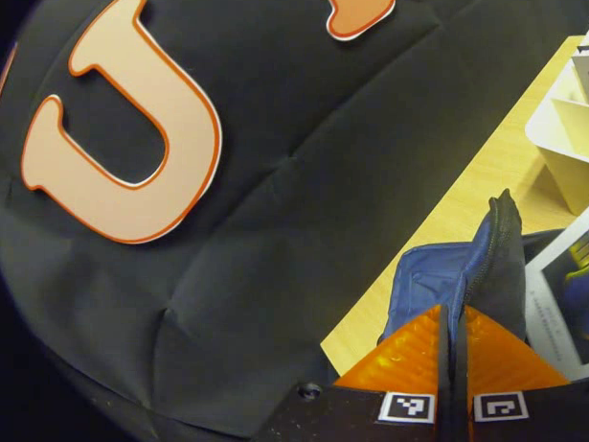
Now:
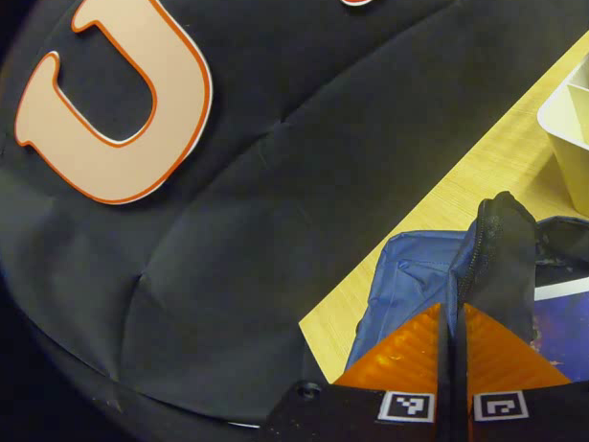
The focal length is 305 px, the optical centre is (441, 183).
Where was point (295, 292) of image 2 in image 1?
[315, 315]
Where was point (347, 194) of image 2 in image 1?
[356, 218]
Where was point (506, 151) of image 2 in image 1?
[501, 164]
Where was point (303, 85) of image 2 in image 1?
[305, 120]
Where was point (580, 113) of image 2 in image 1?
[566, 123]
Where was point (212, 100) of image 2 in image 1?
[222, 140]
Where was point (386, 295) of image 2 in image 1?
[403, 306]
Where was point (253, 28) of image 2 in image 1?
[252, 69]
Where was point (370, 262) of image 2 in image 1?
[384, 280]
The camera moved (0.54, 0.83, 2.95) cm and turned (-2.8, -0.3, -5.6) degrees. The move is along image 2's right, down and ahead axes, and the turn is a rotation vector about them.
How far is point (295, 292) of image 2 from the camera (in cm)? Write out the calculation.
In image 1: (315, 315)
Lens distortion: too large to triangulate
Depth by eye ≈ 48.8 cm
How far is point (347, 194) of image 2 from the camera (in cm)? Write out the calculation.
In image 1: (356, 218)
Lens distortion: too large to triangulate
Depth by eye ≈ 46.9 cm
